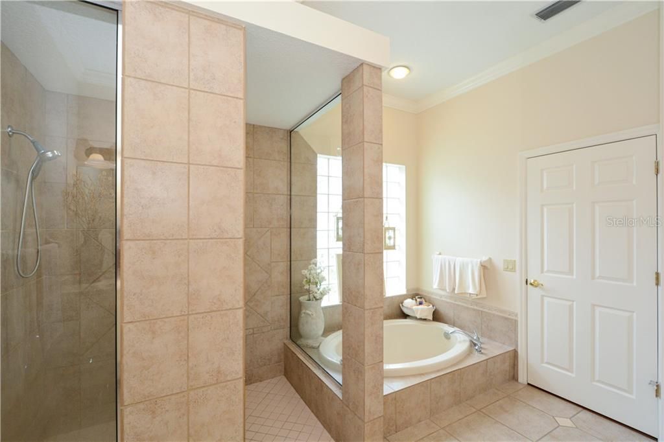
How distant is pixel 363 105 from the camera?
153 centimetres

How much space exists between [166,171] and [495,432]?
2.43 m

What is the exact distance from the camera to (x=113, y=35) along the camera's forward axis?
44.5 inches

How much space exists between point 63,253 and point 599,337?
3.16 metres

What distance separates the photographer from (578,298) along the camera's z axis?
2186 millimetres

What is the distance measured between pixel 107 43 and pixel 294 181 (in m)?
1.66

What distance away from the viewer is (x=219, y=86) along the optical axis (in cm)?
122

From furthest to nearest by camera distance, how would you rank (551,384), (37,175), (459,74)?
(459,74) → (551,384) → (37,175)

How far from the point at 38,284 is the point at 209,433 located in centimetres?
88

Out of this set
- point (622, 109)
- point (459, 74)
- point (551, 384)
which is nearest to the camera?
point (622, 109)

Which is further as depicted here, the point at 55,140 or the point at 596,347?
the point at 596,347

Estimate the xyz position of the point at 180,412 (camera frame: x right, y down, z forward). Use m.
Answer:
(-0.59, 0.75, 1.14)

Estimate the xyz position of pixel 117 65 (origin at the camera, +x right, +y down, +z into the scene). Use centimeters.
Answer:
(-82, -60, 112)

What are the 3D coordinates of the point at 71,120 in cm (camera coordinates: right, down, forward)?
(-100, -38, 112)

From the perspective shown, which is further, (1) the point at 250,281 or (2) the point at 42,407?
(1) the point at 250,281

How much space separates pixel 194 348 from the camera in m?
1.17

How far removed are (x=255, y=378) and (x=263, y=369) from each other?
0.10m

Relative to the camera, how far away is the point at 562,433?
1.88 meters

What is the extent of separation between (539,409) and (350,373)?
5.20 ft

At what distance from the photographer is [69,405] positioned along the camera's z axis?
1.13 meters

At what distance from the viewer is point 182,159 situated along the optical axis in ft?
3.78

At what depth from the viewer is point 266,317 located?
2641 millimetres

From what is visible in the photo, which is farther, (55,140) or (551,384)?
(551,384)
